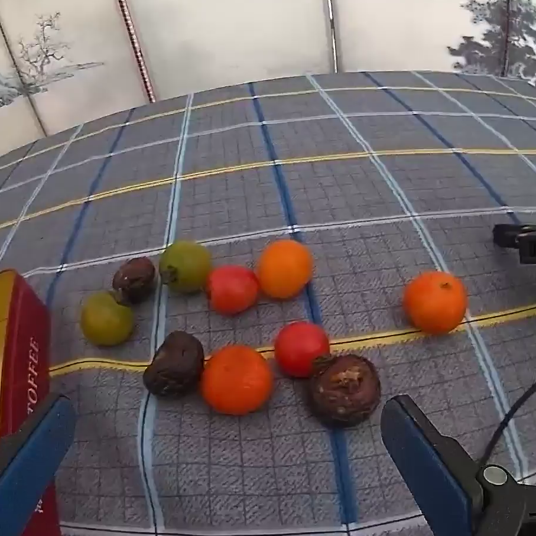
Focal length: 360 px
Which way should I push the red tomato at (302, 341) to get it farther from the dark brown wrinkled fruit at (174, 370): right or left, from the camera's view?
Right.
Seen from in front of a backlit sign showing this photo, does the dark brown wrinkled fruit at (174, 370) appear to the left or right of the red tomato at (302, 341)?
Left.
